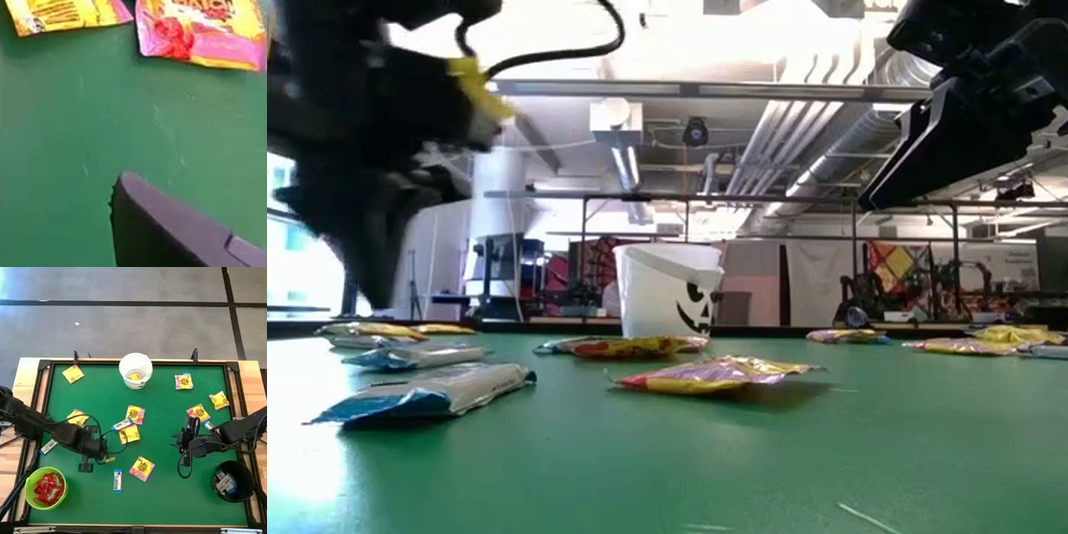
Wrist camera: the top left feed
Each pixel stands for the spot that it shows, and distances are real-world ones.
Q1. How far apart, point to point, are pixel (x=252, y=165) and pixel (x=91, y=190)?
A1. 9.2 centimeters

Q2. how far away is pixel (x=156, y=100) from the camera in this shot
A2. 27.2 centimeters

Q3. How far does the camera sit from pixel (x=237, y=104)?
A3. 29.3 centimeters

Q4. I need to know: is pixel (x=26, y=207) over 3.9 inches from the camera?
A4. yes

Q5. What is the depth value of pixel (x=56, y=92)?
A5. 24.9 centimeters

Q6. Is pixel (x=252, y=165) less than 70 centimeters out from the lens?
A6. yes

